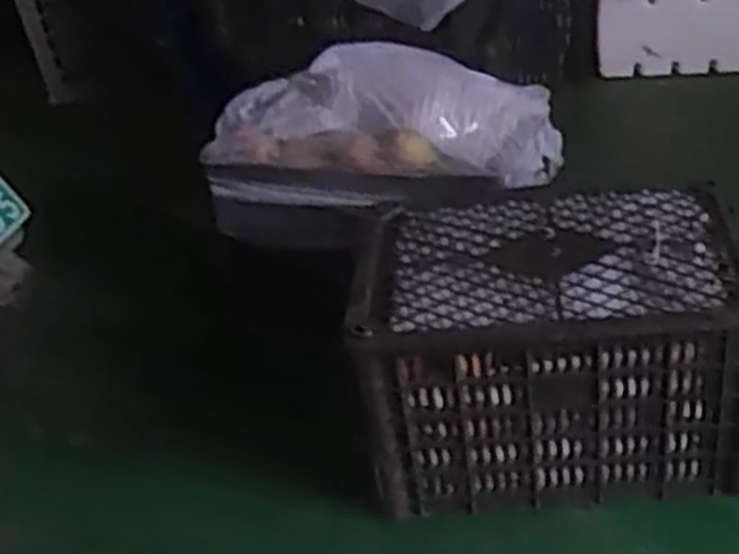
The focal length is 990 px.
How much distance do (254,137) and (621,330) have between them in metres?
0.70

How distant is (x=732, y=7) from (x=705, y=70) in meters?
0.16

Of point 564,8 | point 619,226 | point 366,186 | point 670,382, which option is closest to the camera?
point 670,382

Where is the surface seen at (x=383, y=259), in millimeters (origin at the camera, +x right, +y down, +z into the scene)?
(22, -21, 1275)

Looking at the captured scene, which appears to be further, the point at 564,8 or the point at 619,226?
the point at 564,8

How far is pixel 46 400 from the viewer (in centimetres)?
181.7

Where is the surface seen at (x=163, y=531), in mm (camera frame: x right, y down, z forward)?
(-359, 457, 1833)

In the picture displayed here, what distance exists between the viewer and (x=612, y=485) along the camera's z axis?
1224mm

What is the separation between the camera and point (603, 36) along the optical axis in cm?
239.2

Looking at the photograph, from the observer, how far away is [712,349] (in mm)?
1095

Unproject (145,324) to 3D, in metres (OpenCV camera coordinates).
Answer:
(-0.402, 0.093, 1.938)

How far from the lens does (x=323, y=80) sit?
62.72 inches

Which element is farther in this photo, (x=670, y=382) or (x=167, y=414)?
(x=167, y=414)

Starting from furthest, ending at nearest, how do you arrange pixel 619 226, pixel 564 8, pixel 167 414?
1. pixel 564 8
2. pixel 167 414
3. pixel 619 226

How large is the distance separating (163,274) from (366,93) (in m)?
0.62

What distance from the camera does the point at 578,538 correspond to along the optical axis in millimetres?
1173

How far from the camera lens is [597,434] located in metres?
1.18

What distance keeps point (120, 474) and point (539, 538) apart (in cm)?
95.9

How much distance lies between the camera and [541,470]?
1223 millimetres

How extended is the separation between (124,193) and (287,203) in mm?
438

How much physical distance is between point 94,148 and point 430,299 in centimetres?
99.1

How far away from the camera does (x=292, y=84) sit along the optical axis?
5.300 ft
